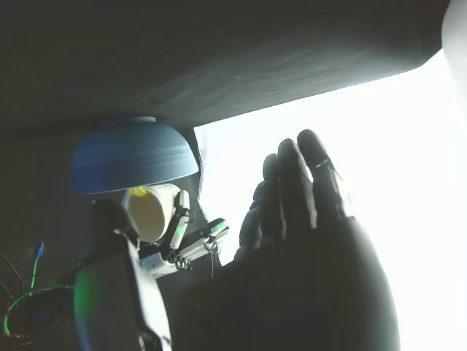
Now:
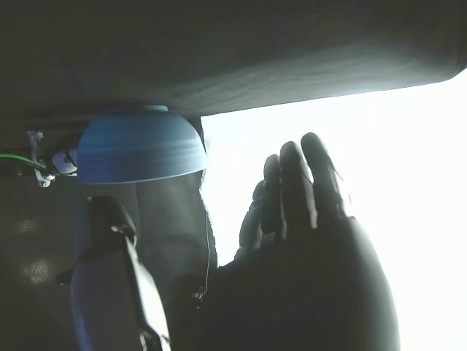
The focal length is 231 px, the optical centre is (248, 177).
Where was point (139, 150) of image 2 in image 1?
[129, 158]
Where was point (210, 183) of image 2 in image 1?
[208, 191]
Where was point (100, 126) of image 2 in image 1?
[92, 139]
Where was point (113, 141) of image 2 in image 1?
[104, 152]
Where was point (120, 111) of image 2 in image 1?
[110, 124]
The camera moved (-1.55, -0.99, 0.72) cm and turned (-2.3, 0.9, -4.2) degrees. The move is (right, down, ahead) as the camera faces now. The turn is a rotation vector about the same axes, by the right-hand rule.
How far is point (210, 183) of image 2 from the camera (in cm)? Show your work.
In image 1: (208, 191)
Lens distortion: small
Without the rotation = (208, 191) rotated by (2.3, -0.9, 4.2) degrees = (204, 179)
Shift in x = 204 - 210 = -6 px, too small to triangulate
Depth by eye: about 50.6 cm
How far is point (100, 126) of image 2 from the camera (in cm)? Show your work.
In image 1: (92, 139)
Lens distortion: too large to triangulate
Depth by eye: about 20.2 cm
